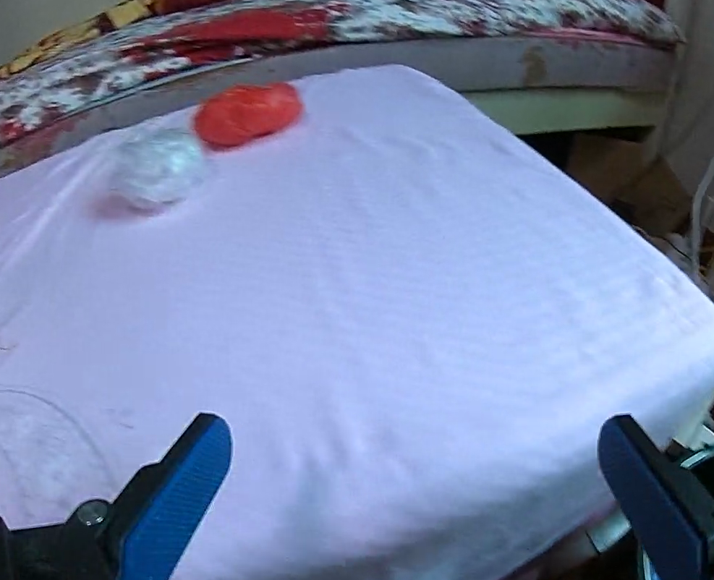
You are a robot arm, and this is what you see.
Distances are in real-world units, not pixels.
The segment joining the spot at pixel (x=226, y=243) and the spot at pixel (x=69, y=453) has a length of 16.5 centimeters.
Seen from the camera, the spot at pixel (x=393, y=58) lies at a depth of 60.9 centimeters.
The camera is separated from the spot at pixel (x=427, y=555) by 16.7 centimeters.
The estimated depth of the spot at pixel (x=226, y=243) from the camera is 28.4 centimeters.
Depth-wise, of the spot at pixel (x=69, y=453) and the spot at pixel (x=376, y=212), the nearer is the spot at pixel (x=69, y=453).
